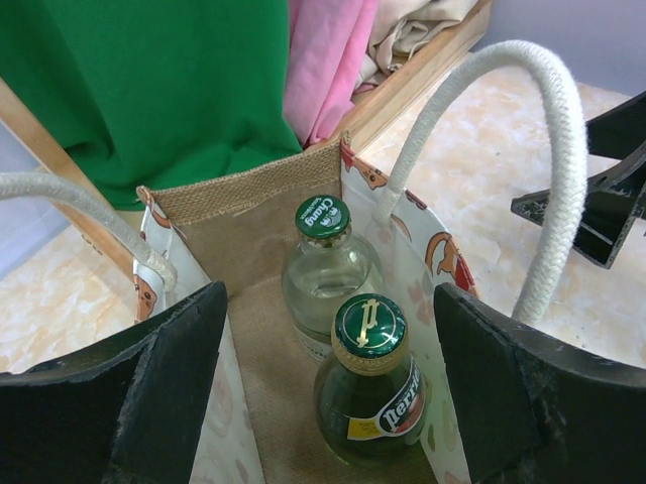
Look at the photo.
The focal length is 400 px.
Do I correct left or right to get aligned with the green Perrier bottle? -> right
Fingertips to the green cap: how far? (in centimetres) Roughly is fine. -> 5
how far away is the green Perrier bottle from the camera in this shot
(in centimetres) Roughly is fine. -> 17
